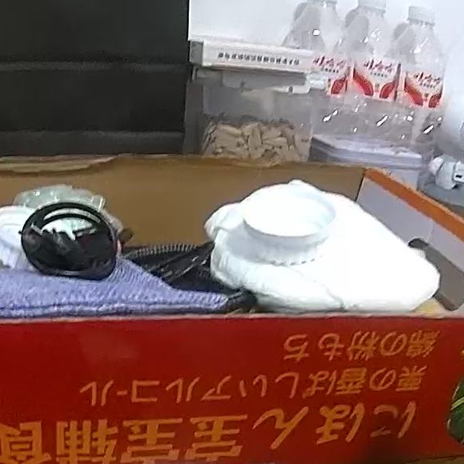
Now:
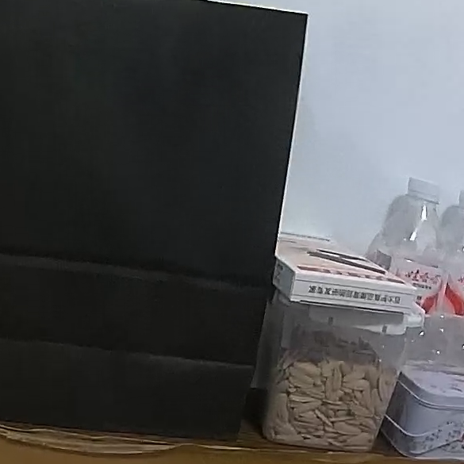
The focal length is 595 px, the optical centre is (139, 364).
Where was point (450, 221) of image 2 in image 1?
[354, 22]
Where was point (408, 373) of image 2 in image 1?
[324, 139]
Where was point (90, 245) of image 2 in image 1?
[33, 47]
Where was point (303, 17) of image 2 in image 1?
out of view
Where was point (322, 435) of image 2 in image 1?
hidden
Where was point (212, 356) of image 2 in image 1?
[147, 127]
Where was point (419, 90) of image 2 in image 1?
out of view
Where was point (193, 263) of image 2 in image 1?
[121, 51]
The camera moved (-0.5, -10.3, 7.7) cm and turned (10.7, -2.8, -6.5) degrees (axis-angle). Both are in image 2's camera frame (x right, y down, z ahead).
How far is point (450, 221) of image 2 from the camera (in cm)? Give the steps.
Same point in image 1: (354, 22)
Lens distortion: too large to triangulate
Depth ≈ 51.2 cm
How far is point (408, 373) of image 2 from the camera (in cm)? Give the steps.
Same point in image 1: (324, 139)
Lens distortion: too large to triangulate
Depth ≈ 47.4 cm
